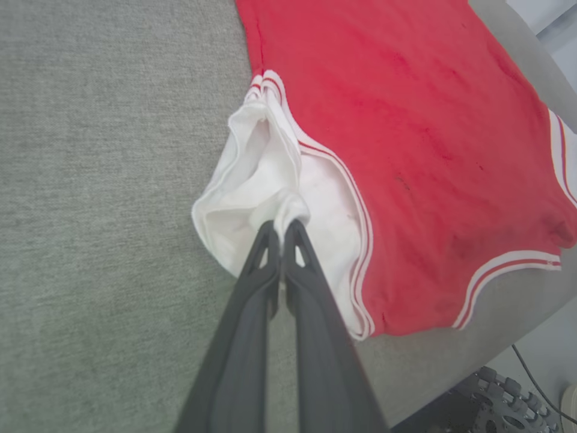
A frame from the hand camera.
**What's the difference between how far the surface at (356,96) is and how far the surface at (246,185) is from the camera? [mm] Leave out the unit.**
63

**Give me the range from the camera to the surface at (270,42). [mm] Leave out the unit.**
191

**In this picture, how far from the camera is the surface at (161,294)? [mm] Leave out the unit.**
131

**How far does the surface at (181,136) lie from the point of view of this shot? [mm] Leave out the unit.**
151

